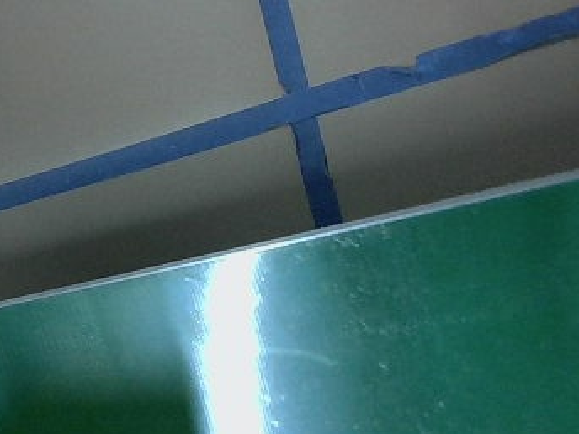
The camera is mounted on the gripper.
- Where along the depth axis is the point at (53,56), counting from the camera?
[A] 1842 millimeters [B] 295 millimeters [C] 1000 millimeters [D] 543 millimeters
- [B]
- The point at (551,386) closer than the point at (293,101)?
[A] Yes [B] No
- [A]
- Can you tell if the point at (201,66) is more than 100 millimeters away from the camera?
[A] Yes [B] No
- [A]
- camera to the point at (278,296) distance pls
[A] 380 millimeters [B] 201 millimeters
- [B]
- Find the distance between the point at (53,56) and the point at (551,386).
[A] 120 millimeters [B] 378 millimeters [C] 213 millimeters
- [C]
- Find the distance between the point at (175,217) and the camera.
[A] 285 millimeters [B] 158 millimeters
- [A]
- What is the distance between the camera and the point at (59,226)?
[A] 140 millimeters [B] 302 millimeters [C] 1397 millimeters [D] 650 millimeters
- [B]
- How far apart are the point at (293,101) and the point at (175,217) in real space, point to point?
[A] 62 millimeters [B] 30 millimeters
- [A]
